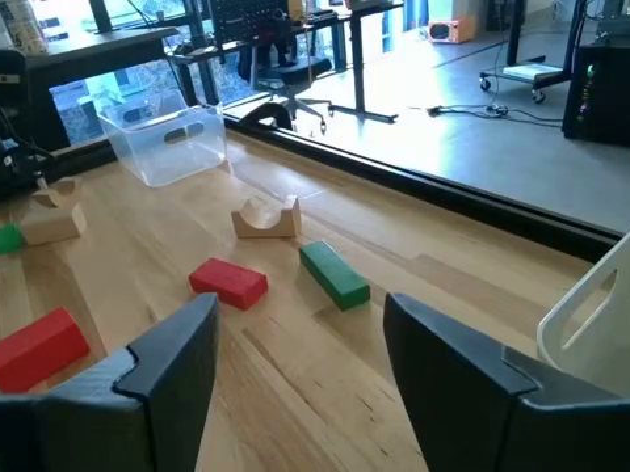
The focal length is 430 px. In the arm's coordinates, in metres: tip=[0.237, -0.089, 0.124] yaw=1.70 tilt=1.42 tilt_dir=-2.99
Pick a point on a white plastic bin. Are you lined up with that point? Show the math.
White plastic bin: at (618, 353)
Spot straight below the gripper: below the image
Offset right in the image: about 0.169 m
Offset up in the image: about 0.091 m
Image right, in the arm's axes = (cos(yaw), sin(yaw)) = (cos(1.70), sin(1.70)) = (-0.129, 0.992)
Image up, in the arm's axes = (-sin(yaw), cos(yaw)) = (-0.992, -0.129)
Move = offset right * image right + offset up * image up = 0.169 * (-0.129, 0.992) + 0.091 * (-0.992, -0.129) = (-0.112, 0.156) m
Target = tip + move = (0.237, -0.089) + (-0.112, 0.156) = (0.125, 0.067) m
Distance to move = sqrt((-0.112)^2 + 0.156^2) = 0.192 m
Lined up (within 0.02 m)? 0.192 >= 0.02, so no
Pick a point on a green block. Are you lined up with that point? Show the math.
Green block: at (344, 283)
Spot straight below the gripper: below the image
Offset right in the image: about 0.027 m
Offset up in the image: about 0.174 m
Image right, in the arm's axes = (cos(yaw), sin(yaw)) = (cos(1.70), sin(1.70)) = (-0.129, 0.992)
Image up, in the arm's axes = (-sin(yaw), cos(yaw)) = (-0.992, -0.129)
Move = offset right * image right + offset up * image up = 0.027 * (-0.129, 0.992) + 0.174 * (-0.992, -0.129) = (-0.176, 0.004) m
Target = tip + move = (0.237, -0.089) + (-0.176, 0.004) = (0.061, -0.085) m
Distance to move = sqrt((-0.176)^2 + 0.004^2) = 0.176 m
Lined up (within 0.02 m)? 0.176 >= 0.02, so no
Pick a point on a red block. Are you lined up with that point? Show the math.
Red block: at (46, 345)
Spot straight below the gripper: below the image
Offset right in the image: about -0.187 m
Offset up in the image: about 0.135 m
Image right, in the arm's axes = (cos(yaw), sin(yaw)) = (cos(1.70), sin(1.70)) = (-0.129, 0.992)
Image up, in the arm's axes = (-sin(yaw), cos(yaw)) = (-0.992, -0.129)
Move = offset right * image right + offset up * image up = -0.187 * (-0.129, 0.992) + 0.135 * (-0.992, -0.129) = (-0.110, -0.203) m
Target = tip + move = (0.237, -0.089) + (-0.110, -0.203) = (0.127, -0.292) m
Distance to move = sqrt((-0.110)^2 + (-0.203)^2) = 0.231 m
Lined up (within 0.02 m)? 0.231 >= 0.02, so no
